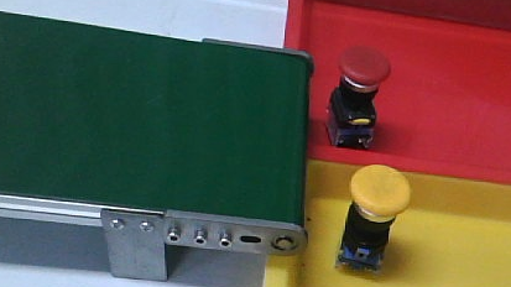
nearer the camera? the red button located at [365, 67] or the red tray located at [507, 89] Of the red tray located at [507, 89] and the red button located at [365, 67], the one nearer the lens is the red button.
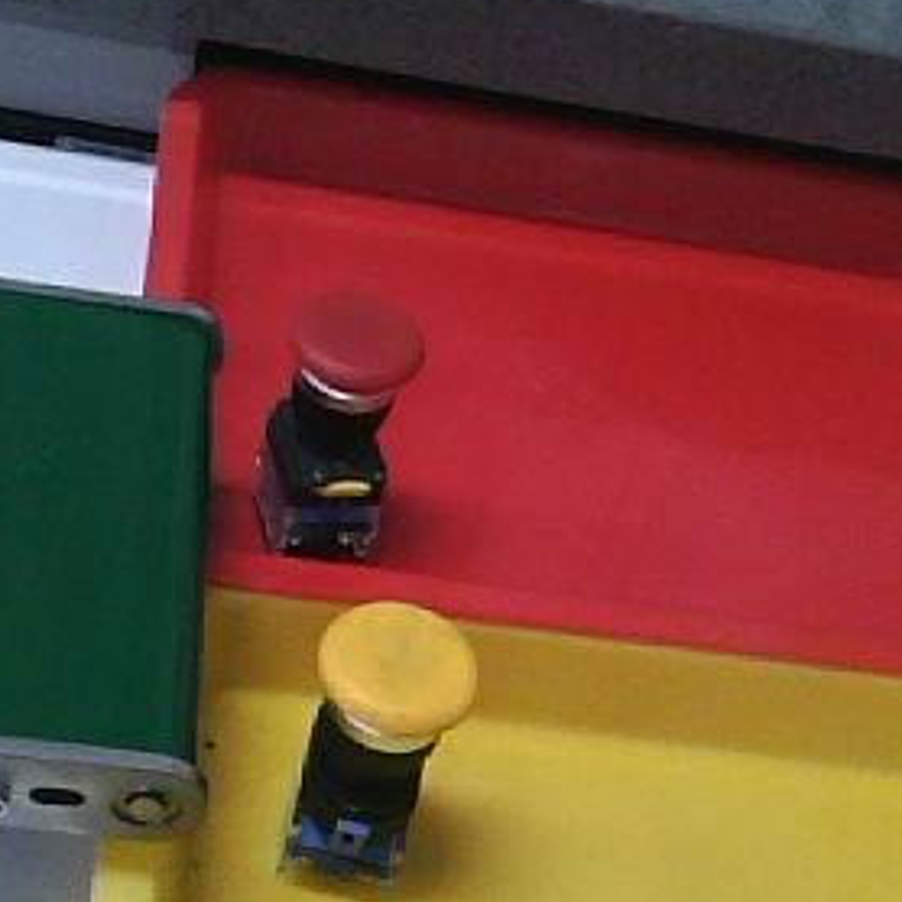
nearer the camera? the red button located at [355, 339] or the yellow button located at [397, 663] Of the yellow button located at [397, 663] and the red button located at [355, 339], the one nearer the lens is the yellow button.
